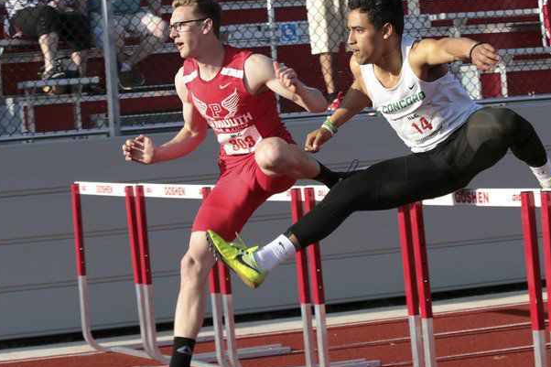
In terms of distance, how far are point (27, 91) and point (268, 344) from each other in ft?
8.80

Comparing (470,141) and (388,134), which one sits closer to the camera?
(470,141)

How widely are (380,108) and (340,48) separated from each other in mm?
6927

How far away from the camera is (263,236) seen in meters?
17.6

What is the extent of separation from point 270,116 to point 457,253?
22.5ft

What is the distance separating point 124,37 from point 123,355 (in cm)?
272

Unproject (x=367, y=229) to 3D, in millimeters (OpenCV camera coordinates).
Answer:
(727, 361, 18142)

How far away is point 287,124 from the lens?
17.8 metres

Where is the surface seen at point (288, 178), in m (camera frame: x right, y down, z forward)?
(0.07, -0.02, 11.60)

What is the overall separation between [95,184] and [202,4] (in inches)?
122

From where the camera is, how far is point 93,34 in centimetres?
1675

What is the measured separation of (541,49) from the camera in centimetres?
1981

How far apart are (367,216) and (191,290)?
710 centimetres

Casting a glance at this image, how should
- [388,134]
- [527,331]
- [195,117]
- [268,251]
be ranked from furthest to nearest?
[388,134] > [527,331] > [195,117] > [268,251]

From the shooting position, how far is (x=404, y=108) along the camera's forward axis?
35.1 feet

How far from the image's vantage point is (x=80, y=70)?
16.8 meters

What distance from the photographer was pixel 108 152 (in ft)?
55.6

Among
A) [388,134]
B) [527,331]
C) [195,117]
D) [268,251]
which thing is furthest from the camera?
[388,134]

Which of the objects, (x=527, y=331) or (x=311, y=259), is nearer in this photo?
(x=311, y=259)

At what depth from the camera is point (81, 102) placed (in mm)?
17002

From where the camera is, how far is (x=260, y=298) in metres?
17.7

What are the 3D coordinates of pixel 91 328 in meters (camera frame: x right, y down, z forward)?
(-1.36, 1.07, 17.05)

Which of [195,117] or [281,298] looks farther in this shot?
[281,298]
